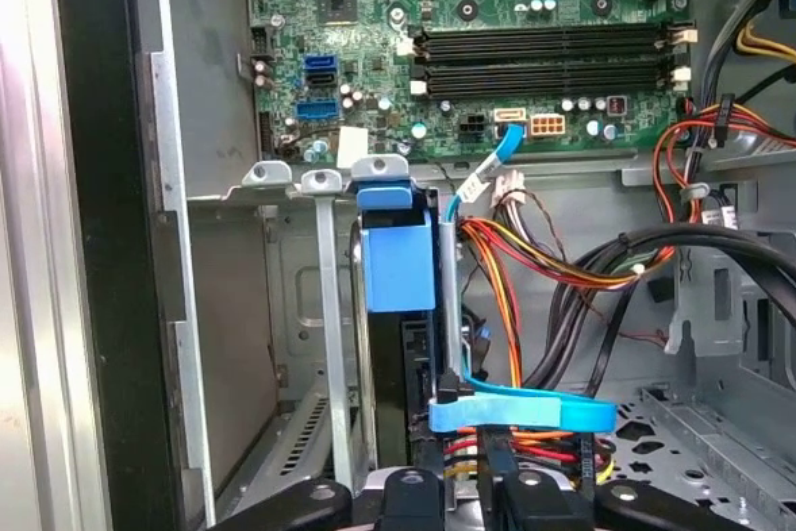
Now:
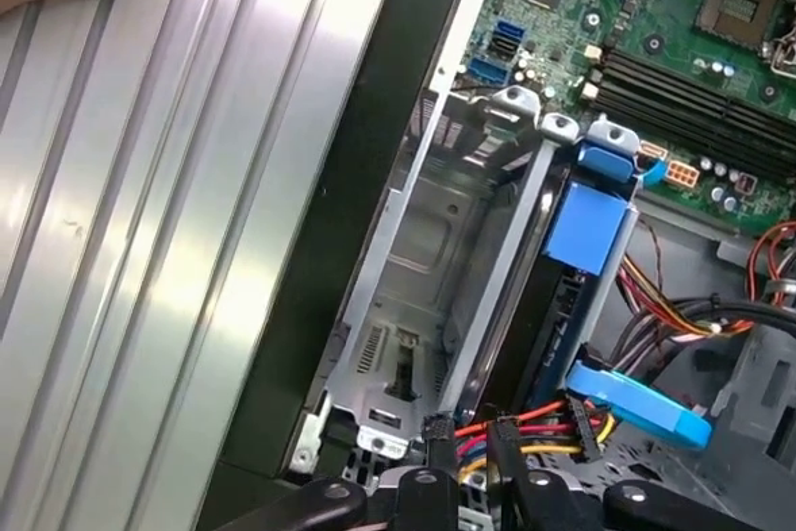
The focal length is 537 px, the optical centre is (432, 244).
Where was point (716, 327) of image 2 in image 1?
[639, 267]
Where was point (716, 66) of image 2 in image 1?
[536, 5]
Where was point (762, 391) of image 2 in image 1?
[712, 306]
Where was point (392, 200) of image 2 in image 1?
[181, 332]
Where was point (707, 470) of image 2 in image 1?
[703, 396]
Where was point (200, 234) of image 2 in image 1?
hidden
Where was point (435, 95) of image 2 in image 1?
[174, 212]
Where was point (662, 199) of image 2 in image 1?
[545, 153]
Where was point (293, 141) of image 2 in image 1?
hidden
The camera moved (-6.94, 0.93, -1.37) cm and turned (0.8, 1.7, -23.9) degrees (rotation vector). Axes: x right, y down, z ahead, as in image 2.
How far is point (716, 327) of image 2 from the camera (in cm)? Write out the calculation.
Match in image 1: (639, 267)
Lens distortion: small
Corrected for the turn = (639, 267) rotated by (-0.8, -1.7, 23.9) degrees = (593, 352)
Shift in x = 593 - 716 = -123 px
Pixels from centre = 593 - 432 = 161 px
Depth = (focal length * move right - pixels from centre * move ahead) / shift = (537 * (-6.94) - 161 * (-1.37)) / (-123) = (-3726.78 - (-220.57)) / (-123) = -3506.21 / (-123) = 28.5 cm
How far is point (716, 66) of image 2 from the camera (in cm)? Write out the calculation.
Match in image 1: (536, 5)
Lens distortion: small
Corrected for the turn = (536, 5) rotated by (-0.8, -1.7, 23.9) degrees = (605, 74)
Shift in x = 605 - 716 = -111 px
Pixels from centre = 605 - 432 = 173 px
Depth = (focal length * move right - pixels from centre * move ahead) / shift = (537 * (-6.94) - 173 * (-1.37)) / (-111) = (-3726.78 - (-237.01)) / (-111) = -3489.77 / (-111) = 31.4 cm
